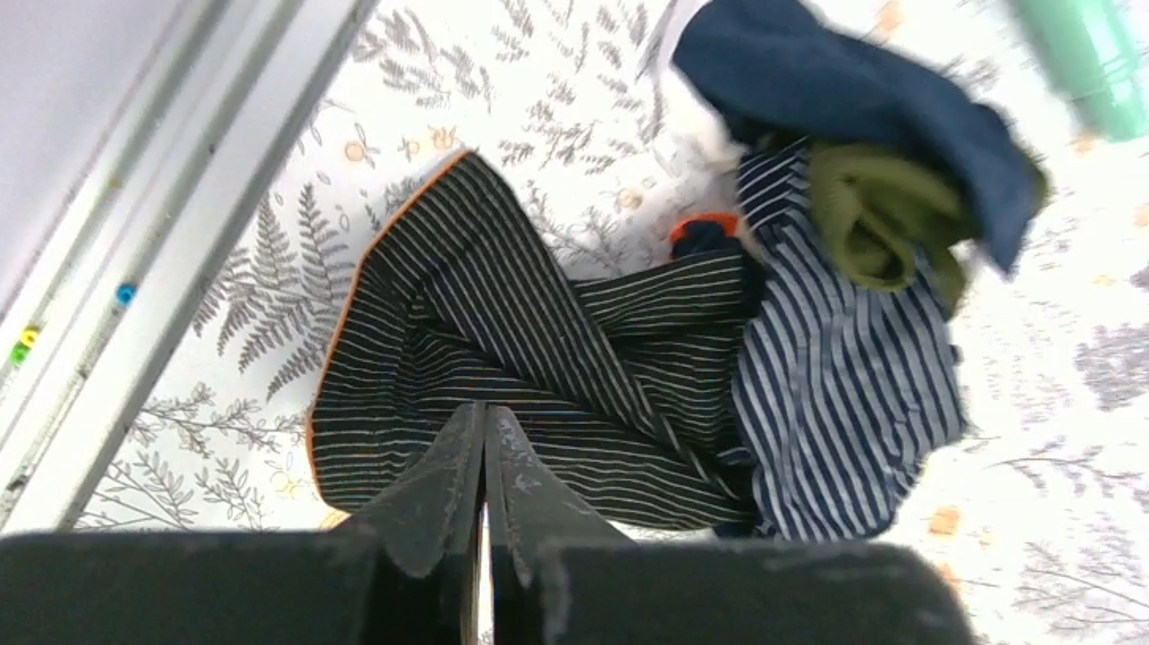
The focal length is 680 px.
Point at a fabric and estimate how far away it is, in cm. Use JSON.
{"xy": [817, 84], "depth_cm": 27.3}
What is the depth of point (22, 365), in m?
0.317
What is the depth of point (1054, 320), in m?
0.382
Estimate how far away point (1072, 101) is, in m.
0.371
